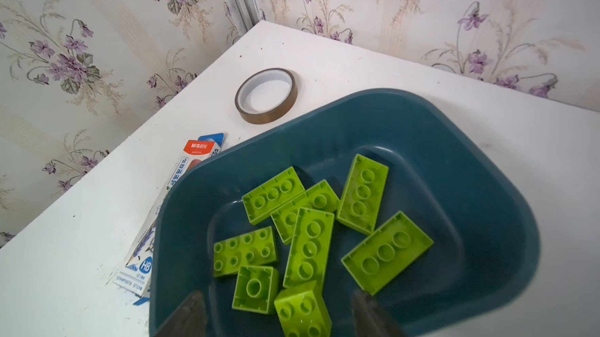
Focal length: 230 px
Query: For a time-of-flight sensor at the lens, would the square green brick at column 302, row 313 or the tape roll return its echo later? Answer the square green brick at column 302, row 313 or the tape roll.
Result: The tape roll
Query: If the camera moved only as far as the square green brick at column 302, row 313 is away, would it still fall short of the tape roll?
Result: Yes
